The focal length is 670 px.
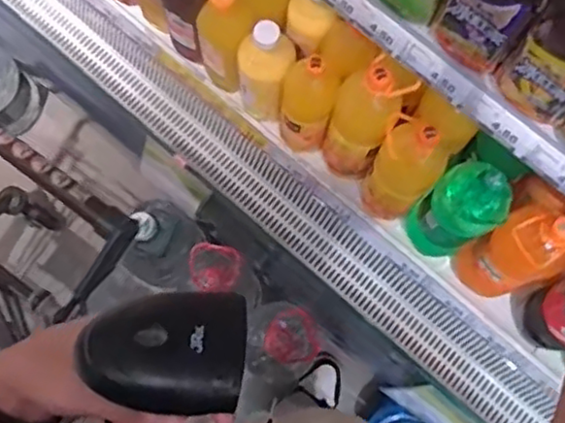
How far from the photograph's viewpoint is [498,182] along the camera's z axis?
0.862 m

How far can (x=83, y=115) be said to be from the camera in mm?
1571

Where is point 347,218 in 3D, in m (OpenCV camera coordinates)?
(0.114, 0.013, 1.178)

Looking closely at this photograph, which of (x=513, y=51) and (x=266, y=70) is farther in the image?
(x=266, y=70)

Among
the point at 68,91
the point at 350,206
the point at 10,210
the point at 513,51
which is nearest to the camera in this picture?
the point at 513,51

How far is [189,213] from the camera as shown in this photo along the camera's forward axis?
48.95 inches

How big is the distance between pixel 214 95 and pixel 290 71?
0.844ft

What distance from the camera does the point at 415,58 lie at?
82.9 cm

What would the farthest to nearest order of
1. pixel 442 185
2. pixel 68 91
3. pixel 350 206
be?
pixel 68 91
pixel 350 206
pixel 442 185

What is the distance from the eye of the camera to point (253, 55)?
1029 mm

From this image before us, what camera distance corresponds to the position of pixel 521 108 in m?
0.766

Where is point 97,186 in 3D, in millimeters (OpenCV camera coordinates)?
(-444, -59, 1610)

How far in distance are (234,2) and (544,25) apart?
0.491m

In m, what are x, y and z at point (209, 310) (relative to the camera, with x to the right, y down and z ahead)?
(-0.039, 0.053, 0.359)

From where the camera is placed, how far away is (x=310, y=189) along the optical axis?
3.901ft

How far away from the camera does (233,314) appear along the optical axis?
1.180ft

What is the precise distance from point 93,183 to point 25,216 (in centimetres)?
18.9

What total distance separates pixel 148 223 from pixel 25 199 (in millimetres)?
413

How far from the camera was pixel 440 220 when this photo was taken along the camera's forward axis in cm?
98.2

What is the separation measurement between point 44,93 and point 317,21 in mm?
813

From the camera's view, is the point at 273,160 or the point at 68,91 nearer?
the point at 273,160

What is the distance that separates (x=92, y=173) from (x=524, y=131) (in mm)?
1087

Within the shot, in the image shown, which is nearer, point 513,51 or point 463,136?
point 513,51
